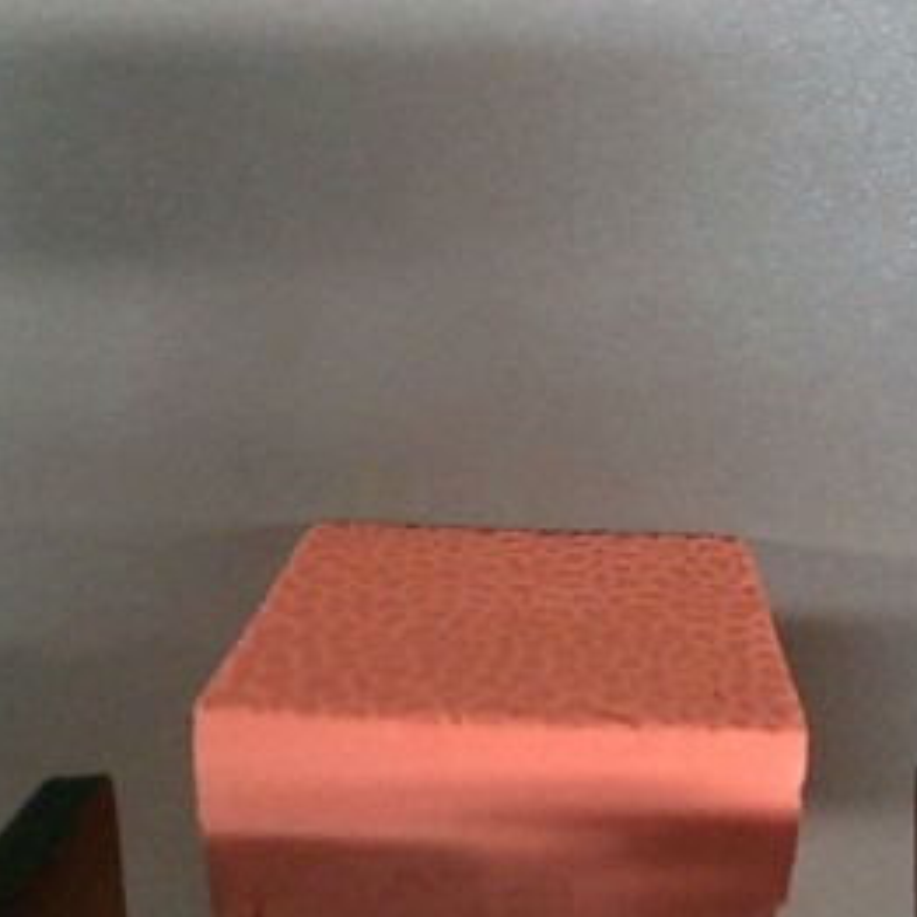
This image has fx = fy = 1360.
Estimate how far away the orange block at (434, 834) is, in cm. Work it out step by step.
Real span ≈ 5.7 cm
Opposite edges: (204, 834), (792, 834)
Span in pixels = 792 - 204 = 588 px
Depth = focal length × real span / span in pixels = 1360 × 5.7 / 588 = 13.2 cm
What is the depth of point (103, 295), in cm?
18.0
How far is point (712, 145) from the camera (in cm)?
17.7
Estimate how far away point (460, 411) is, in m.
0.18
